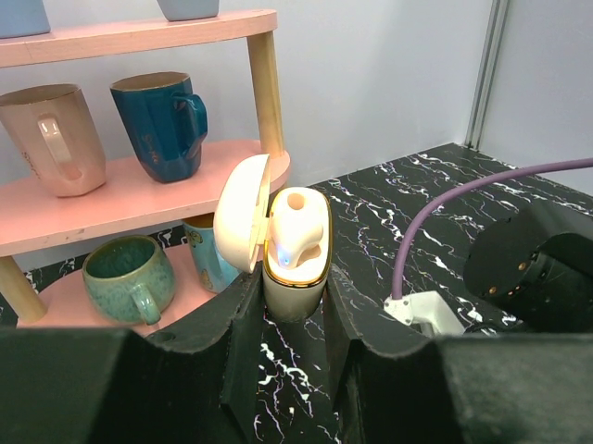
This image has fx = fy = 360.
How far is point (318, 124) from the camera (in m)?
0.748
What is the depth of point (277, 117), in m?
0.444
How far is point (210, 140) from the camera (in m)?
0.662
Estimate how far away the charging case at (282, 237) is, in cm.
12.4
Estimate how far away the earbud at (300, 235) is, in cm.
12.5
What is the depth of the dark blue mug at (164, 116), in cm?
39.2
